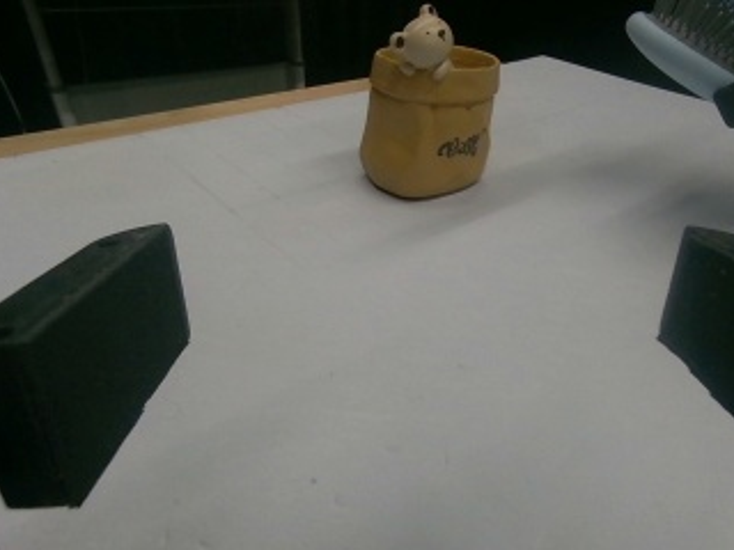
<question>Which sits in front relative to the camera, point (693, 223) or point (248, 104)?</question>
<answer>point (693, 223)</answer>
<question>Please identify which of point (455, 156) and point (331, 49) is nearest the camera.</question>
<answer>point (455, 156)</answer>
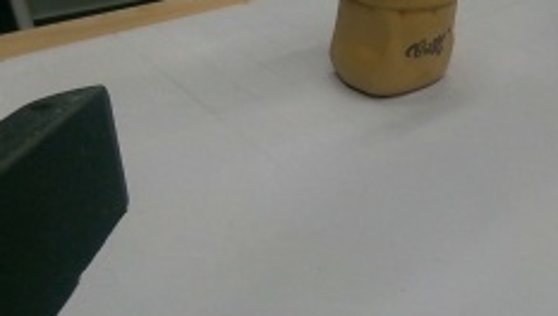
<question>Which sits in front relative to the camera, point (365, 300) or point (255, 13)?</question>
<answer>point (365, 300)</answer>
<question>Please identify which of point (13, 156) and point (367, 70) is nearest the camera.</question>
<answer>point (13, 156)</answer>
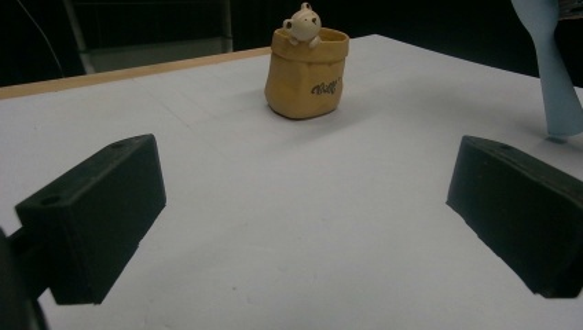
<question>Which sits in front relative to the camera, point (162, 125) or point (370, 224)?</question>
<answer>point (370, 224)</answer>
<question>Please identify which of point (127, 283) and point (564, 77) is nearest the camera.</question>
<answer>point (127, 283)</answer>
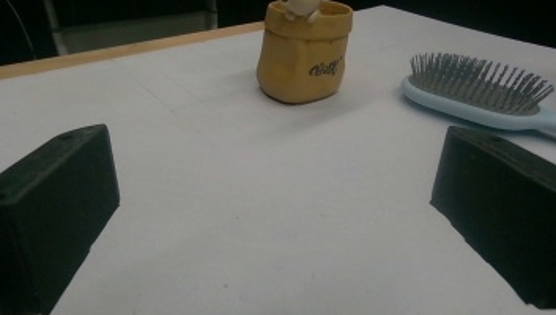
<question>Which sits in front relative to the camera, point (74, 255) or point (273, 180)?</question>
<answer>point (74, 255)</answer>
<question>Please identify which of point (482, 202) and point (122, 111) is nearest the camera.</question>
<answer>point (482, 202)</answer>
